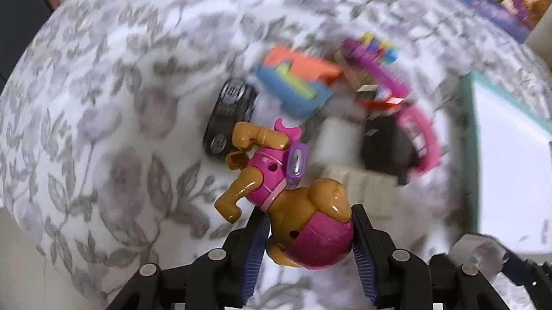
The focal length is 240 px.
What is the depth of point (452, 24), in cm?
31.3
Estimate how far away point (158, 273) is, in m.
0.063
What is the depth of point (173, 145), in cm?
18.2
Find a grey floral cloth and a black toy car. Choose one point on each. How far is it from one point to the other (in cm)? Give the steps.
Grey floral cloth: pixel (102, 168), depth: about 16.1 cm
Black toy car: pixel (234, 107), depth: about 17.4 cm
Gap across the image: about 14.3 cm
Depth gap = 17.4 - 16.1 = 1.3 cm
Distance = sqrt(gap across the image^2 + depth gap^2) = sqrt(14.3^2 + 1.3^2) = 14.4 cm
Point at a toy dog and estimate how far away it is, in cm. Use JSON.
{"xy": [309, 219], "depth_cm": 9.7}
